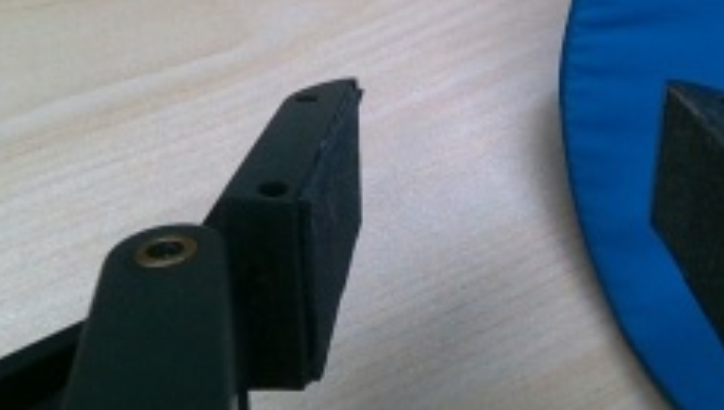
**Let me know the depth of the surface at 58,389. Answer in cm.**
I'd estimate 7.5 centimeters.

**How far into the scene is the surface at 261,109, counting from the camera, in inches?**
Approximately 6.1 inches.

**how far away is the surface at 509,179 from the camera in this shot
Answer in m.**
Close to 0.146 meters.

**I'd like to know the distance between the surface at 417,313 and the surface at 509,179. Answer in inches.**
1.4 inches

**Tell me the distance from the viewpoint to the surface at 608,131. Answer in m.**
The surface at 608,131 sits about 0.136 meters away.

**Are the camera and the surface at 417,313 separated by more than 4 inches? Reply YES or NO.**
YES

